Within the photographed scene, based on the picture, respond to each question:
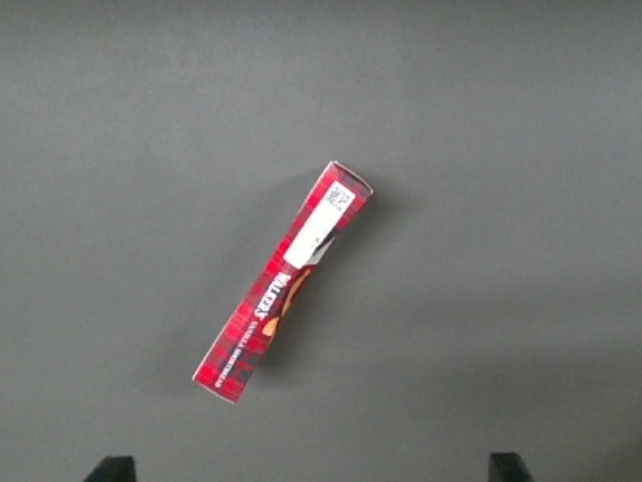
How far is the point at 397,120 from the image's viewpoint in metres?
0.542

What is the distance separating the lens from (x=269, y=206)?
1.820ft

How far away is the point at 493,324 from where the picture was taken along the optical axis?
1.841ft

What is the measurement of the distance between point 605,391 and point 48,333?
1.760ft

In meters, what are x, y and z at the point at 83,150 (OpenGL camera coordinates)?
(-0.213, 0.081, -0.557)

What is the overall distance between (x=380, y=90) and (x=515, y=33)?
0.422 feet

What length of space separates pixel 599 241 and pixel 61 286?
0.503m

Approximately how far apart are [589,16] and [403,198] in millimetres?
228

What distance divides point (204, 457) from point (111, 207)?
0.839 feet

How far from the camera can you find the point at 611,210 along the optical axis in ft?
1.780

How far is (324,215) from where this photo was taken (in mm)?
479

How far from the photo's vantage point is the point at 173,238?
1.849ft

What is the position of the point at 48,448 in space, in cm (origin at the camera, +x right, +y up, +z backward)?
(-26.5, -20.3, -59.4)

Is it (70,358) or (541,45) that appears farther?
(70,358)

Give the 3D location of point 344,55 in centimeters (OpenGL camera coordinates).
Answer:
(2.1, 16.3, -53.7)

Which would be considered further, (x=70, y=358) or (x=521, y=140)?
(x=70, y=358)

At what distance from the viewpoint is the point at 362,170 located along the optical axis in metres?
0.547

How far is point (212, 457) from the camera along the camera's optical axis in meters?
0.587

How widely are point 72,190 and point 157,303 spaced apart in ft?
0.421

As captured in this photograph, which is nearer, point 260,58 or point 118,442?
point 260,58

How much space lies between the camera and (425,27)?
0.532 meters
